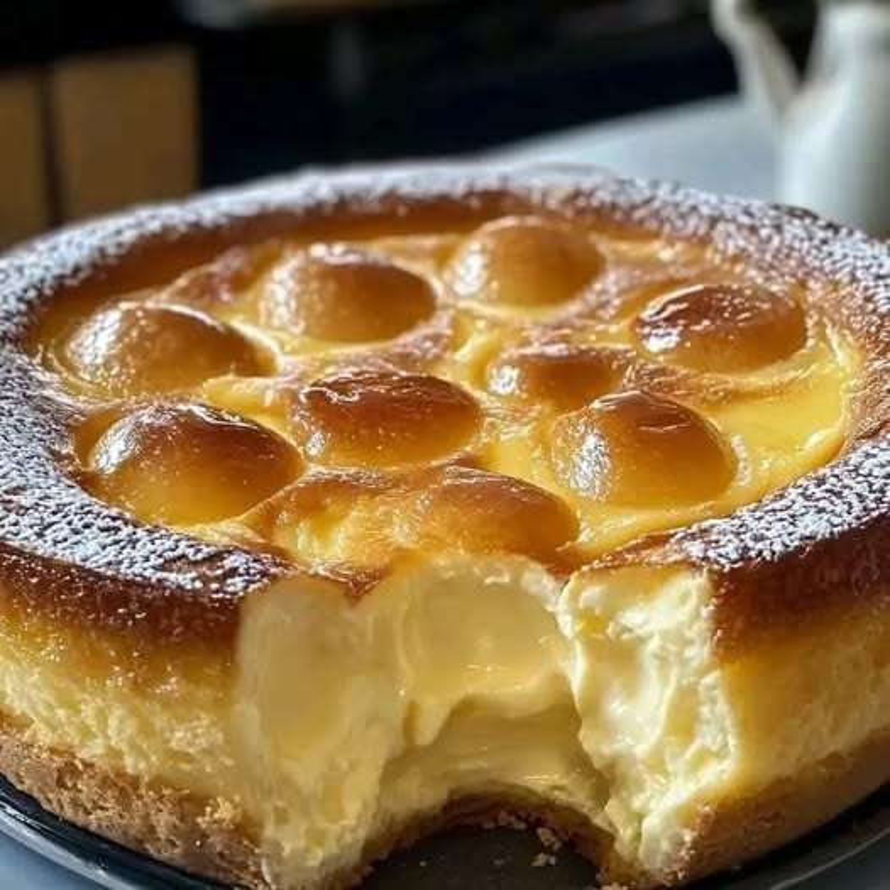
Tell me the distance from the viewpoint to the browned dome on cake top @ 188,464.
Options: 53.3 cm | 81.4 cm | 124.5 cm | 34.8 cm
53.3 cm
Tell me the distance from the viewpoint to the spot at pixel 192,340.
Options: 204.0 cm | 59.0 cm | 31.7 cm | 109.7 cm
59.0 cm
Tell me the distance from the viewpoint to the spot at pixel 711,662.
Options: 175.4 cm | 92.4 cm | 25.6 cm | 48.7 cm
48.7 cm
